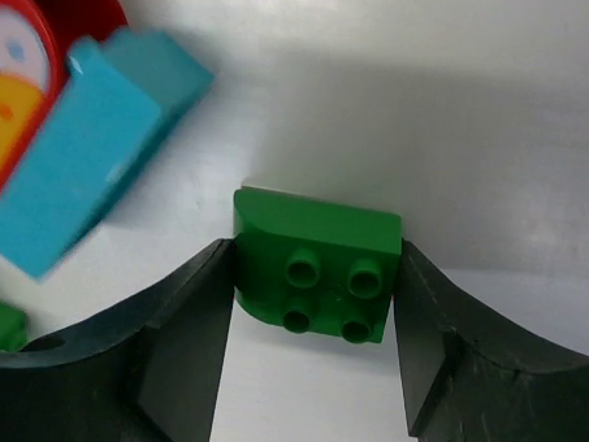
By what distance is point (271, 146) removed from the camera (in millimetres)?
140

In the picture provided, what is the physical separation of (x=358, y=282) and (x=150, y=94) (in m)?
0.069

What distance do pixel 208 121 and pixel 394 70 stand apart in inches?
2.04

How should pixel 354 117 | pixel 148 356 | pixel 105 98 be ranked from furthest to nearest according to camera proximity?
1. pixel 354 117
2. pixel 105 98
3. pixel 148 356

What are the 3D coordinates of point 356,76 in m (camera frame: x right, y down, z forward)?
(0.016, -0.037, 0.126)

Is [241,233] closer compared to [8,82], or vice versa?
[8,82]

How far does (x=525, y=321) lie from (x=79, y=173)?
0.428 feet

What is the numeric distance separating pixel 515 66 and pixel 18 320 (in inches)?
7.01

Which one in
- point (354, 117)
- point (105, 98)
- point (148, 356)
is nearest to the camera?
point (148, 356)

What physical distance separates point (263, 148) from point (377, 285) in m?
0.048

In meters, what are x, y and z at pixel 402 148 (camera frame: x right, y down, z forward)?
(0.029, -0.019, 0.133)

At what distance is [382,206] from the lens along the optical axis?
14.3cm

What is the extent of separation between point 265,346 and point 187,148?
7.3cm

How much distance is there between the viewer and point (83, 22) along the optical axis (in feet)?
0.375

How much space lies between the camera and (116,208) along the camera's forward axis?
0.159 metres

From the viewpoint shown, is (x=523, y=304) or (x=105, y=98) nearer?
(x=105, y=98)

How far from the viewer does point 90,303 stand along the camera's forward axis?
0.592 feet

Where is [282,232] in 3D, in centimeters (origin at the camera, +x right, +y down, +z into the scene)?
(-0.3, 0.3, 13.2)

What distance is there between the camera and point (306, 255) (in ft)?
0.429

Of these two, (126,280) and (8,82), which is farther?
(126,280)

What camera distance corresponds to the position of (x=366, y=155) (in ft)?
0.447

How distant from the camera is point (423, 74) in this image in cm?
12.3

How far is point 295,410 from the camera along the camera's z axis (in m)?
0.188
